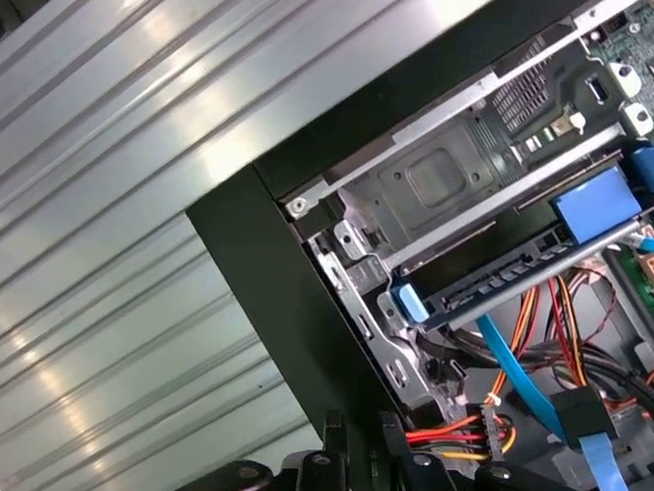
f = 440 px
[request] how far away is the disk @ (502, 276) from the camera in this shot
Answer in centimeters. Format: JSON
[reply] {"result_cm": 19}
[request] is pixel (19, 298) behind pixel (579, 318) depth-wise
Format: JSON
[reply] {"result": true}
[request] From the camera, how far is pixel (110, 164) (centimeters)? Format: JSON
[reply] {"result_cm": 38}
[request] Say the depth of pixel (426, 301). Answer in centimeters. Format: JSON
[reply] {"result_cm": 19}
